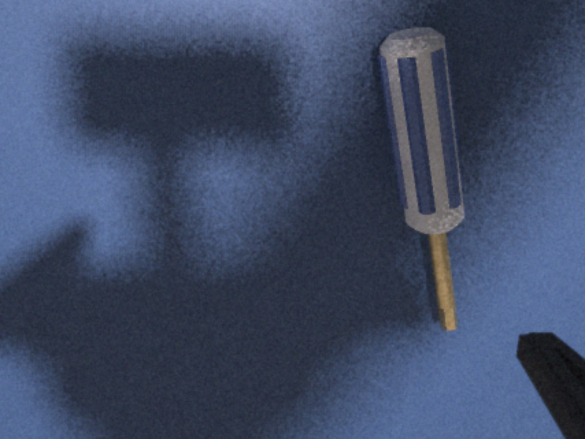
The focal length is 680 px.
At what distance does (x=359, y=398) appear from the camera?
0.290 metres

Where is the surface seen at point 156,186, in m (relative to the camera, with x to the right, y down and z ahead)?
(-0.049, -0.012, 0.244)

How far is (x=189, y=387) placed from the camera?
284mm

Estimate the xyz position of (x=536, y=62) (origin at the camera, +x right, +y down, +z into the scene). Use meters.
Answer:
(0.082, -0.053, 0.228)

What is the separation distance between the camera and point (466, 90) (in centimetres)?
23.1

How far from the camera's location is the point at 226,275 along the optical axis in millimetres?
261

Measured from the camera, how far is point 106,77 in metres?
0.225

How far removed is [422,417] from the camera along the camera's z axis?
295 mm

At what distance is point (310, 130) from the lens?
0.774ft

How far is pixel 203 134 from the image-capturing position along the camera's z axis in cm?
23.5

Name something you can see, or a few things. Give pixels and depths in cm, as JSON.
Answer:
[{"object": "screwdriver", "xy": [425, 147], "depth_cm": 21.8}]
